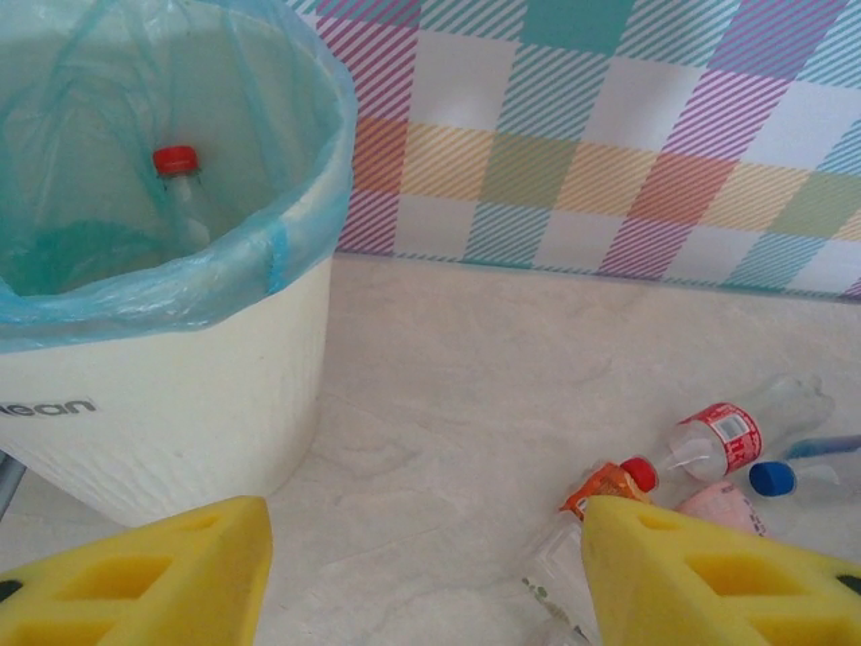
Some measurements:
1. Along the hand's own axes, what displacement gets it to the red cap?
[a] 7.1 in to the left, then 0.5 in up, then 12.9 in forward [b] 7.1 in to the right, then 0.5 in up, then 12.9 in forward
[a]
